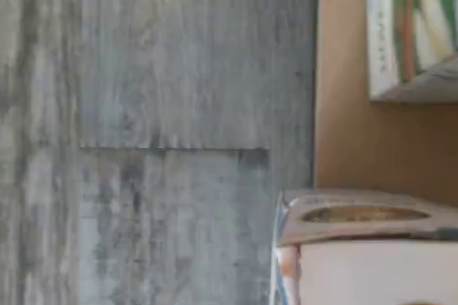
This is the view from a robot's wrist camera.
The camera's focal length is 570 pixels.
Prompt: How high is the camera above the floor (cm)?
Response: It's 40.3 centimetres up.

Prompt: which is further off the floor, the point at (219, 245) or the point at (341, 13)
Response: The point at (341, 13) is higher.

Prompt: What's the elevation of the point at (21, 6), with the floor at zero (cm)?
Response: Its height is 0.0 centimetres.

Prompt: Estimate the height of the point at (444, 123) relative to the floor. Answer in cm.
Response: Its height is 7.8 centimetres.

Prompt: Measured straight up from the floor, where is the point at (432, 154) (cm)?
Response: It's 7.8 centimetres up.

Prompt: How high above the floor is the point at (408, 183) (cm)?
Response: Its height is 7.8 centimetres.

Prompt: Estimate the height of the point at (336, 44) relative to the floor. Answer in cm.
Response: It's 7.9 centimetres up.

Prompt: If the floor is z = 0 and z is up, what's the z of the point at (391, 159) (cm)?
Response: Its height is 7.8 centimetres.

